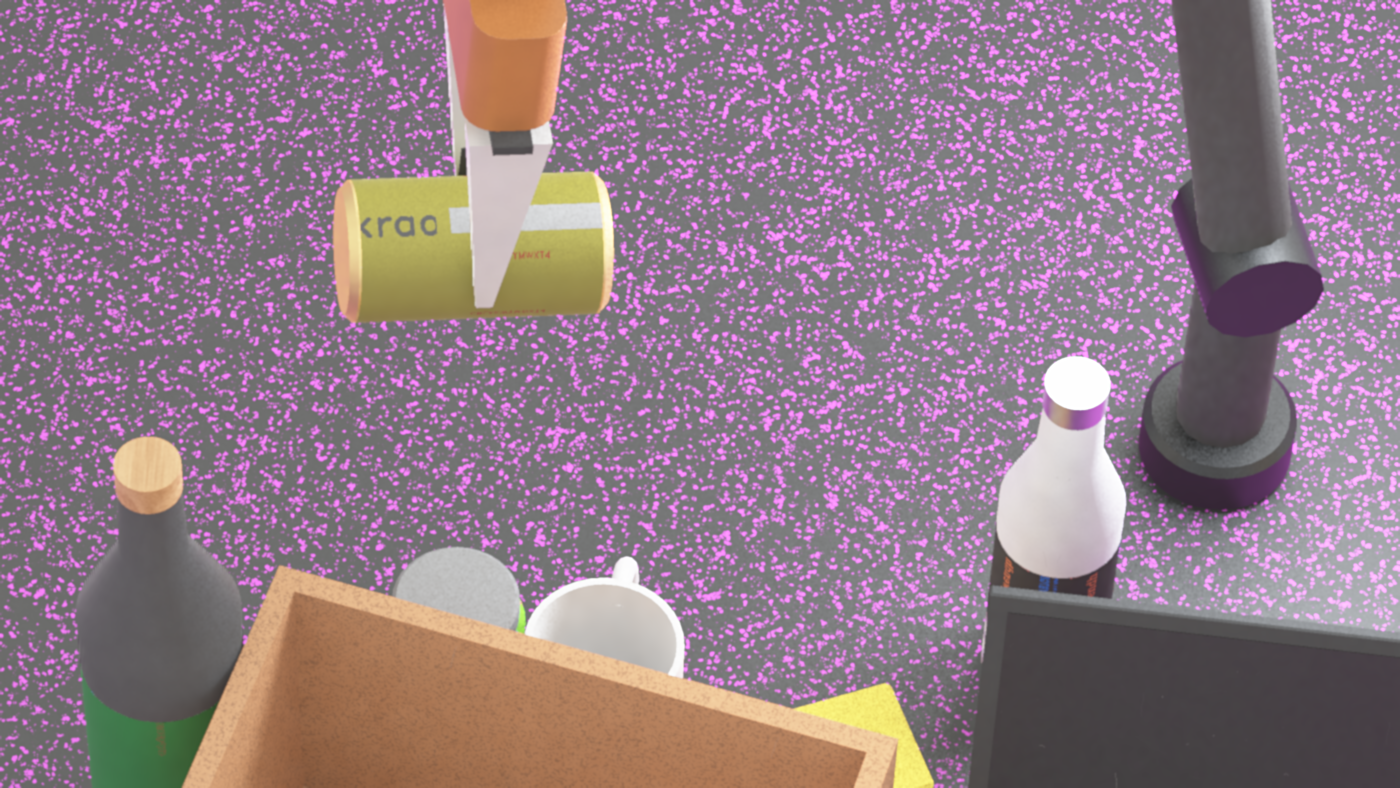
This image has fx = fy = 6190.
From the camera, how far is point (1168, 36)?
3.30 m
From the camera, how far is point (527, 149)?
2.73 m
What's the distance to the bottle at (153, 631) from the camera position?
2.80 m
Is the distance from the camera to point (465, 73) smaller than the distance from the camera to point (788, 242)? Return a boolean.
true
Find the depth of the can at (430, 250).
2.82 m
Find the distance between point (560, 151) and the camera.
3.24 m
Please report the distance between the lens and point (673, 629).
2.94 m
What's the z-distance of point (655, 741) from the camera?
2.87 m
